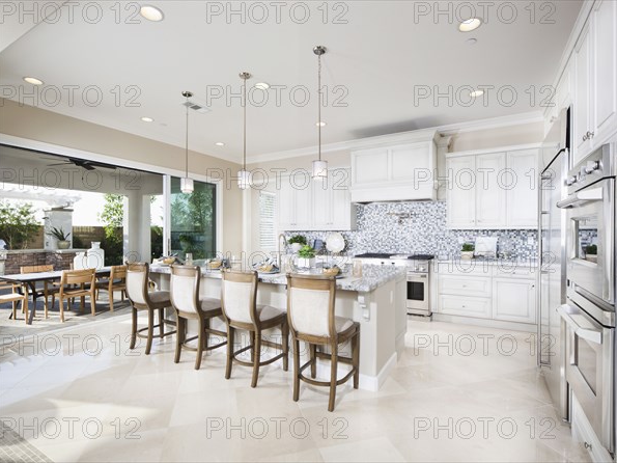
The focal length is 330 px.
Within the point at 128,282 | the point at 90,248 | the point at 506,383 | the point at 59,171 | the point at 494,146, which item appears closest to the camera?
the point at 506,383

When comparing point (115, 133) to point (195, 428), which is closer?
point (195, 428)

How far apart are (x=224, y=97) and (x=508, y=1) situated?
2829 millimetres

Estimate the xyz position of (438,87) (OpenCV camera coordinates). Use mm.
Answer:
(1426, -1579, 3588)

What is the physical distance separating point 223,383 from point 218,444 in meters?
0.80

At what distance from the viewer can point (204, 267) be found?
3.62m

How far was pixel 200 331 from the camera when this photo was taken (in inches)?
120

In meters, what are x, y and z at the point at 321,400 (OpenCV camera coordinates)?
(0.10, 1.30, 2.52)

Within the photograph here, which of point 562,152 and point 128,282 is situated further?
point 128,282

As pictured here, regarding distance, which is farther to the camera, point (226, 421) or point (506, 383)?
point (506, 383)

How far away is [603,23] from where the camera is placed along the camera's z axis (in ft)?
6.17

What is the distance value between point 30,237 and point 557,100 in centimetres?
858

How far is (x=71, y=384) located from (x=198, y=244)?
3.39 m

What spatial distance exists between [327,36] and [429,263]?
10.6 ft

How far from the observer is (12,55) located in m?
2.90

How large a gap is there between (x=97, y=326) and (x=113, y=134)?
269 centimetres

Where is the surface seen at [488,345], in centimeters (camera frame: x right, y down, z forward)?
(205, 129, 370)

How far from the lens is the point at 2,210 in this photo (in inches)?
229

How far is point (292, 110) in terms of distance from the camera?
421 centimetres

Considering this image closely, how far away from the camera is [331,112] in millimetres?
4297

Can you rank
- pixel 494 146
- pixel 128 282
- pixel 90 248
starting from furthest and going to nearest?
pixel 90 248 → pixel 494 146 → pixel 128 282

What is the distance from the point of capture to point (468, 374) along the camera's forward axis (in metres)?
2.96

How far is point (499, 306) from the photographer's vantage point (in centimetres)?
421
